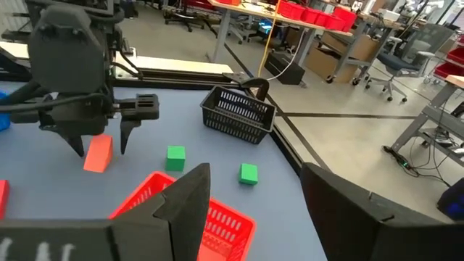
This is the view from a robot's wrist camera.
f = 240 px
Input: After a quarter turn clockwise, is the red block at (98, 154) below or above the green block at (249, 169)?
Output: Above.
Input: Which image direction, right or left, takes a centred tool away from the red block at (98, 154)?
Output: Right.
